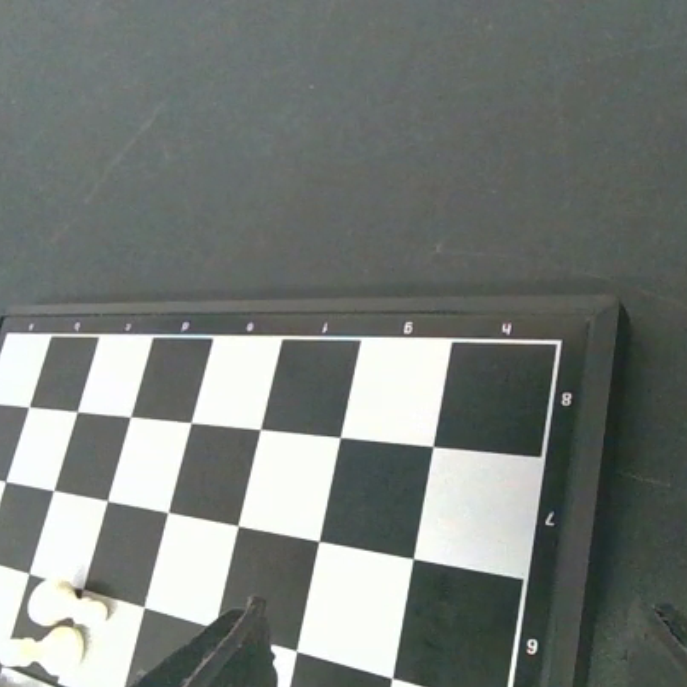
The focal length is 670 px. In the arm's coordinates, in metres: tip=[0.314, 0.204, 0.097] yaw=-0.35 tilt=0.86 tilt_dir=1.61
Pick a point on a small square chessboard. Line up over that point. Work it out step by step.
Small square chessboard: pixel (370, 464)
Where the gripper would land: (573, 639)
Gap right in the image ≈ -0.057 m
Gap up in the image ≈ 0.048 m
Image right, in the arm's axes = (cos(yaw), sin(yaw)) = (cos(-0.35), sin(-0.35)) = (0.939, -0.343)
Image up, in the arm's axes = (-sin(yaw), cos(yaw)) = (0.343, 0.939)
Move = gap right × image right + gap up × image up = -0.057 × (0.939, -0.343) + 0.048 × (0.343, 0.939) = (-0.037, 0.065) m
Goal = tip + move = (0.314, 0.204) + (-0.037, 0.065) = (0.277, 0.269) m
Distance to move = √((-0.037)² + 0.065²) = 0.075 m
Lined up before moving (within 0.02 m)? 0.075 ≥ 0.02, so no
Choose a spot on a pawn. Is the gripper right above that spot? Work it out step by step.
Pawn: pixel (58, 652)
Where the gripper would land: (573, 639)
Gap right in the image ≈ -0.169 m
Gap up in the image ≈ -0.005 m
Image right, in the arm's axes = (cos(yaw), sin(yaw)) = (cos(-0.35), sin(-0.35)) = (0.939, -0.343)
Image up, in the arm's axes = (-sin(yaw), cos(yaw)) = (0.343, 0.939)
Move = gap right × image right + gap up × image up = -0.169 × (0.939, -0.343) + (-0.005) × (0.343, 0.939) = (-0.160, 0.053) m
Goal = tip + move = (0.314, 0.204) + (-0.160, 0.053) = (0.154, 0.257) m
Distance to move = √((-0.160)² + 0.053²) = 0.169 m
Lined up (within 0.02 m)? 0.169 ≥ 0.02, so no
